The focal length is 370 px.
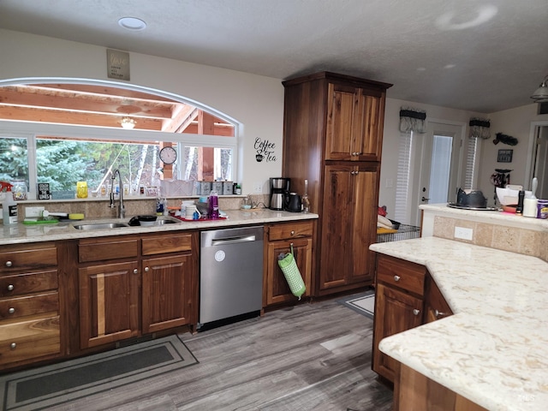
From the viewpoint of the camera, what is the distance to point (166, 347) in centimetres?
277

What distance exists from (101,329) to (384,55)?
3.32 meters

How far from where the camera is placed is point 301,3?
8.04ft

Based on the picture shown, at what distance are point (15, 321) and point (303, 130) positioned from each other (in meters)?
2.84

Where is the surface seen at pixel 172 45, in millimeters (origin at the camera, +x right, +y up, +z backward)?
(-832, 1310, -3010)

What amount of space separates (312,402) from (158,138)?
8.35 feet

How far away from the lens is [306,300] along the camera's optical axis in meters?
3.72

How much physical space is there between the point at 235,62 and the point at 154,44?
78 centimetres

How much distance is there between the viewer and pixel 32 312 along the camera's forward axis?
2342 mm

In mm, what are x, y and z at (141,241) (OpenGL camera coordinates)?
(-968, -266, -2684)

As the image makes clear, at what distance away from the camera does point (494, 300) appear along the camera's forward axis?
1406mm

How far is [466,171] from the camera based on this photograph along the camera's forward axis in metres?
6.04

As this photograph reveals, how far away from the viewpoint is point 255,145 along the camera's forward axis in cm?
387

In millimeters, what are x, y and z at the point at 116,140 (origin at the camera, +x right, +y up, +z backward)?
(-1403, 574, -3258)

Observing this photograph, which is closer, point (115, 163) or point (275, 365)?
point (275, 365)

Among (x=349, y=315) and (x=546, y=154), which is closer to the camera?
(x=349, y=315)

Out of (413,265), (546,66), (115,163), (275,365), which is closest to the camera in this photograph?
(413,265)

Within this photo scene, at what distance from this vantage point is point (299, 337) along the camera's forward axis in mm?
2969

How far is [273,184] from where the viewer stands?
3.89 m

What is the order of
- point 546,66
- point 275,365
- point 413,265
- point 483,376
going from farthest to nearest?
point 546,66
point 275,365
point 413,265
point 483,376

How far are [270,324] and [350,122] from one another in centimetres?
210

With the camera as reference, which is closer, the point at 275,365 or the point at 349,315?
the point at 275,365

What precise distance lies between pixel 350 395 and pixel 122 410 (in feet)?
4.38
